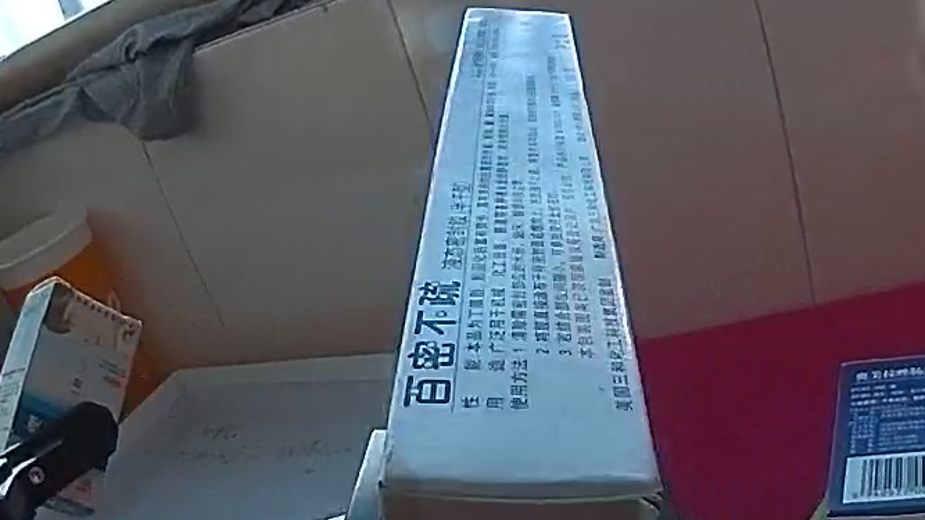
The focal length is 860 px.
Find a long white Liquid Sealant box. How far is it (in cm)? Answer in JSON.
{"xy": [519, 449], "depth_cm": 8.7}
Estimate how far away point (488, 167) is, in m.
0.14
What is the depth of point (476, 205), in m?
0.13
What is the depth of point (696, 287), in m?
0.51
